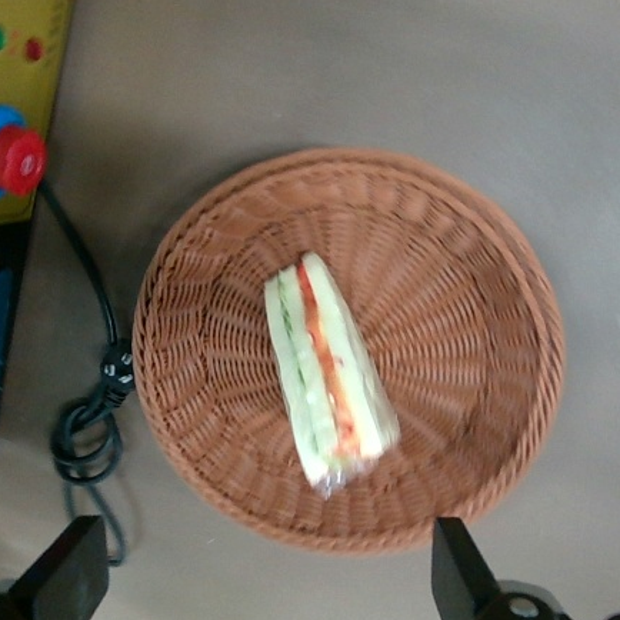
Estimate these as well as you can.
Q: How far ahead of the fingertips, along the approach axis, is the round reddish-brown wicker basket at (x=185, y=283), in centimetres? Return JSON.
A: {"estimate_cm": 24.1}
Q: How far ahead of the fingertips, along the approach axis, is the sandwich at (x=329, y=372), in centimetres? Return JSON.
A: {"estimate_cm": 17.4}
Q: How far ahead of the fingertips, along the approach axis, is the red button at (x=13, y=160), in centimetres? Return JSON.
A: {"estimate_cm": 19.2}
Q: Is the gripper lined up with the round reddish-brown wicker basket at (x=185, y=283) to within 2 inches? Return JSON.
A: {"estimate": false}
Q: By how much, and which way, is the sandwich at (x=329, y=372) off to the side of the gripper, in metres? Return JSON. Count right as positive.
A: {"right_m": 0.022}
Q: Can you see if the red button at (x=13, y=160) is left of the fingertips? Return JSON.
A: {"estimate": true}
